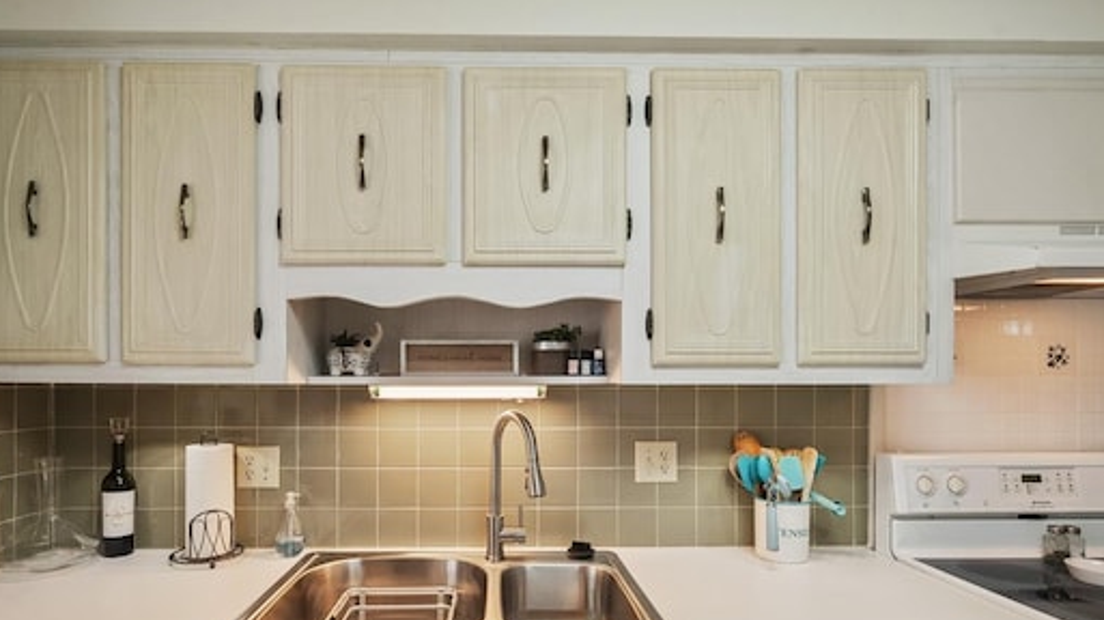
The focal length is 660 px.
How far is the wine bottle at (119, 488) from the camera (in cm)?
172.0
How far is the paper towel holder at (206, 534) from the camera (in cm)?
169.3
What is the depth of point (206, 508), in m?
1.694
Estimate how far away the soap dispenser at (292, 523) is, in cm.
174.7
